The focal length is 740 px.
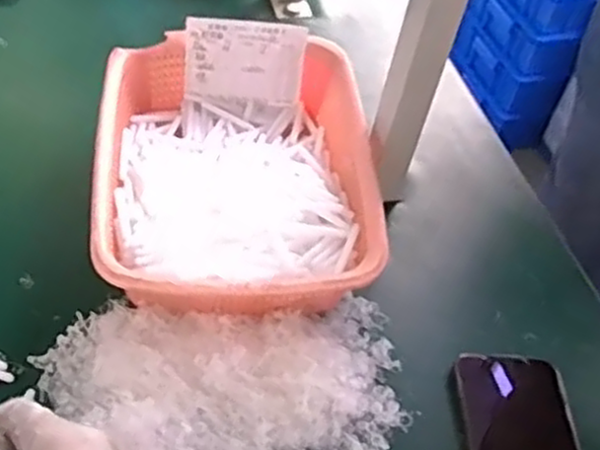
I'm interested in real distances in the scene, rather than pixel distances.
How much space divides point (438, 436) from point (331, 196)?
0.21 metres

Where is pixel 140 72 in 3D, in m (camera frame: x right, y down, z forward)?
(-0.148, -0.140, 0.687)

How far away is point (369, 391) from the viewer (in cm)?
53.8

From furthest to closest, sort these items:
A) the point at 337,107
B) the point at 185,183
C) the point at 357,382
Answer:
the point at 337,107, the point at 185,183, the point at 357,382

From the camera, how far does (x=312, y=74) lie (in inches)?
28.07

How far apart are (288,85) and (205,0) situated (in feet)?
0.81

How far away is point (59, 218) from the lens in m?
0.73

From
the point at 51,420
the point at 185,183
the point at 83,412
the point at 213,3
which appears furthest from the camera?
the point at 213,3

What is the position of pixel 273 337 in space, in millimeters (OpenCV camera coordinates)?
(-19, 81, 526)

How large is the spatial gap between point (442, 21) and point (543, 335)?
0.26 metres

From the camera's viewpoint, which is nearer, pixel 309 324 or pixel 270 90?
pixel 309 324

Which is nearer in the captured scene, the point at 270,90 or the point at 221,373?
the point at 221,373

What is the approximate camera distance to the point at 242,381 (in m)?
0.50

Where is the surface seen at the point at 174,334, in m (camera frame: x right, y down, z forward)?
(-0.091, 0.079, 0.526)

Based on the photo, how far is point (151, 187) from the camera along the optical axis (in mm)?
596

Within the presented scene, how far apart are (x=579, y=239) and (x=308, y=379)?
2.020ft

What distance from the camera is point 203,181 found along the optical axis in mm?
616

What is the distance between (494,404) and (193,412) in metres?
0.22

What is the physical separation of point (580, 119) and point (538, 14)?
0.76 m

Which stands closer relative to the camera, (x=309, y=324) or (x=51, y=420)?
(x=51, y=420)

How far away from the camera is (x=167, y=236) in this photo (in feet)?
1.84

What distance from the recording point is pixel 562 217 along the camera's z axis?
1009 millimetres

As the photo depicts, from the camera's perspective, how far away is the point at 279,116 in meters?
0.72
